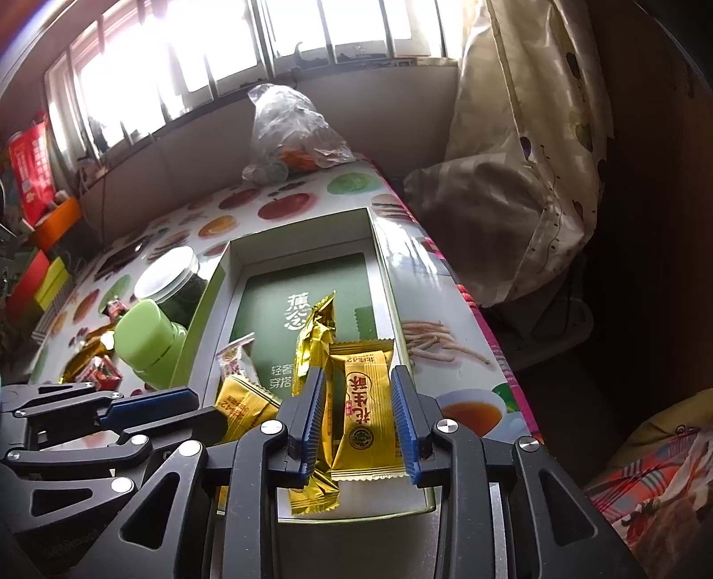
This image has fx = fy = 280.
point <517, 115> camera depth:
33.2 cm
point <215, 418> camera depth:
10.8 cm
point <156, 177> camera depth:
50.9 cm
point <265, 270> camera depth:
26.4 cm
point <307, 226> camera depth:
25.5 cm
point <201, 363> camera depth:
17.7 cm
